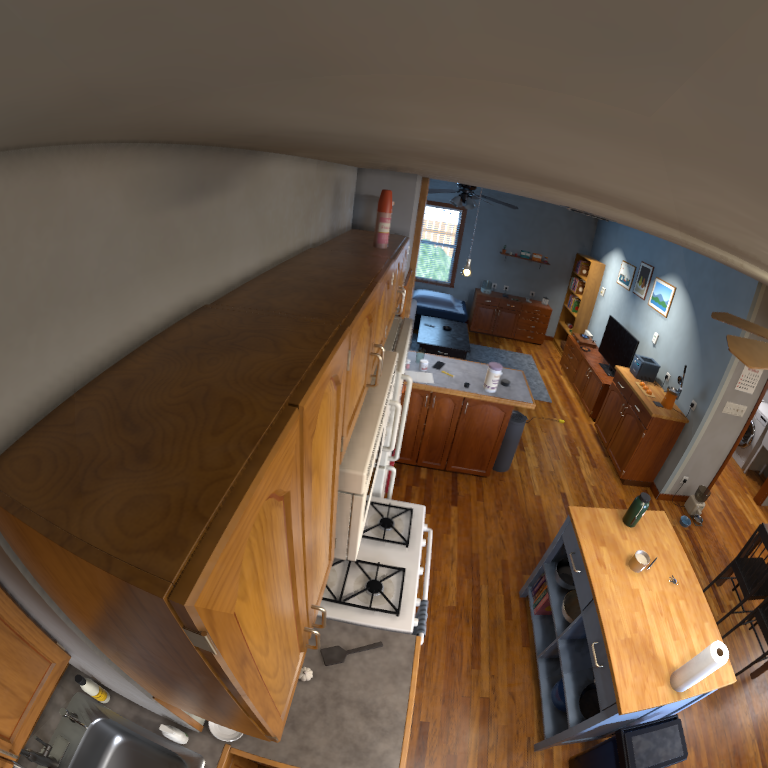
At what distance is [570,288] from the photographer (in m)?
6.341

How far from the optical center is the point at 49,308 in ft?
1.180

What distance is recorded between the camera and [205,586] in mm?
259

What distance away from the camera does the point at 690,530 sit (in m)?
2.942

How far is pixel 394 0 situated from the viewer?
0.234 feet

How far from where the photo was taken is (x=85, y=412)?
39.6 cm

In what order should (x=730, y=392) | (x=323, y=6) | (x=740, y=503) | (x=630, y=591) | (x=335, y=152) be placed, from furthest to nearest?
(x=740, y=503) → (x=730, y=392) → (x=630, y=591) → (x=335, y=152) → (x=323, y=6)

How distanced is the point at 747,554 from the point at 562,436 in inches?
98.53

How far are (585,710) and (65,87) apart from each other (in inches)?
95.64

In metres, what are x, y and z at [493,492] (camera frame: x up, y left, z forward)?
(-0.967, -0.976, 3.333)

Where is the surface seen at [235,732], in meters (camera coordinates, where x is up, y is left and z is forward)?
(-1.117, 0.476, 0.848)

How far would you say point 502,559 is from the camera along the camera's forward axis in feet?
8.805

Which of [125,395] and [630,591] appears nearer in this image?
[125,395]

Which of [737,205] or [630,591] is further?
[630,591]

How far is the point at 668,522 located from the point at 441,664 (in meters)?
1.634

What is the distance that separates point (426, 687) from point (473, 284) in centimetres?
621.9

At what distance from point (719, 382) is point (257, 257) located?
12.439 ft

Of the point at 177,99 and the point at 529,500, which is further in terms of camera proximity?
the point at 529,500

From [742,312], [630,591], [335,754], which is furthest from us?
[742,312]

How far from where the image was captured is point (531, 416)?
178.70 inches

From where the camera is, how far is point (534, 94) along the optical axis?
0.139 metres

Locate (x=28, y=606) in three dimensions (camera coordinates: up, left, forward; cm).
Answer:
(-43.3, 69.3, 45.4)

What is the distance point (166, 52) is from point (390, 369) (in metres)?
1.299
